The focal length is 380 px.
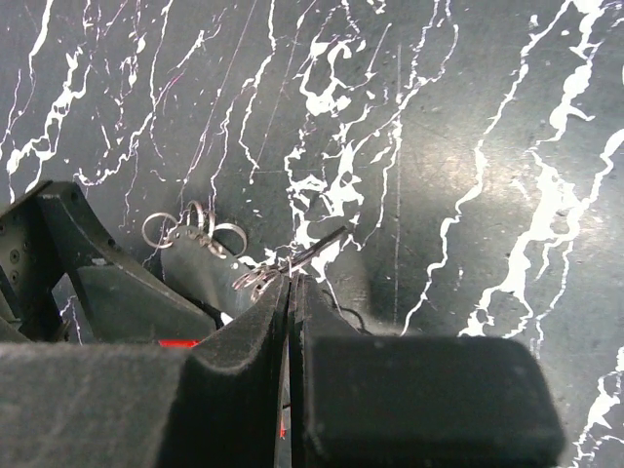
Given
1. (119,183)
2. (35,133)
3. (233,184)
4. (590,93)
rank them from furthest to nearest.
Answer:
(35,133) → (119,183) → (233,184) → (590,93)

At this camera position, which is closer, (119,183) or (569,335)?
(569,335)

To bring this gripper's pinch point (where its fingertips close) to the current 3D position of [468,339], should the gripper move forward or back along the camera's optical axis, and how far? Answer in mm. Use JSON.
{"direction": "back", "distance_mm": 114}

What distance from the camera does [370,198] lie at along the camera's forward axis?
207mm

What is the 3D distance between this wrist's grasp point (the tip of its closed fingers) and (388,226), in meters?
0.077

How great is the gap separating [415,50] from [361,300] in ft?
0.439

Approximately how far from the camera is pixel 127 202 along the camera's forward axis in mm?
262

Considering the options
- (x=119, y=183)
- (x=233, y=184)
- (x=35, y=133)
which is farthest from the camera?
(x=35, y=133)

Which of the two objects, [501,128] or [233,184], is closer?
[501,128]

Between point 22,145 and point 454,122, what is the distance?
312 millimetres

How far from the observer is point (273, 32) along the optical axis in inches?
8.59

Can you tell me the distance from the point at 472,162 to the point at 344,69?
8.3 cm

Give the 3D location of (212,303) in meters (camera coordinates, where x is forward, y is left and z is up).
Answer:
(0.245, 0.064, -0.042)

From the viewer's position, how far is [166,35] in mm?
243

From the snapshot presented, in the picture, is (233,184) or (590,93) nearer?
(590,93)

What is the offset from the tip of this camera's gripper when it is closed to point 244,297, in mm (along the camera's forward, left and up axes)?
(86, 34, -20)

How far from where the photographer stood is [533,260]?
0.183 m

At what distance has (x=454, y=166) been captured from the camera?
7.54 inches

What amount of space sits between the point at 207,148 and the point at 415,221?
0.134 meters

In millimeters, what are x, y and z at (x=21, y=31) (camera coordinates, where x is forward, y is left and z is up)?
(284, 218, 154)

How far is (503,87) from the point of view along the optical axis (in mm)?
182

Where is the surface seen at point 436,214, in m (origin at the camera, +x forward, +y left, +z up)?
(0.196, -0.063, 0.012)

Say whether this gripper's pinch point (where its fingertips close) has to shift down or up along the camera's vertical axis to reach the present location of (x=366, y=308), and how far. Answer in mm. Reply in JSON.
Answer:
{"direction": "down", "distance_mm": 22}

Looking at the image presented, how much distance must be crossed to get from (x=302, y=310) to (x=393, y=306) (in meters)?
0.115

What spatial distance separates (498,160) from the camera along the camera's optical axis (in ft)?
0.606

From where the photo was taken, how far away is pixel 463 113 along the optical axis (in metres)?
0.188

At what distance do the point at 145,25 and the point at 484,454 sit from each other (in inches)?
11.56
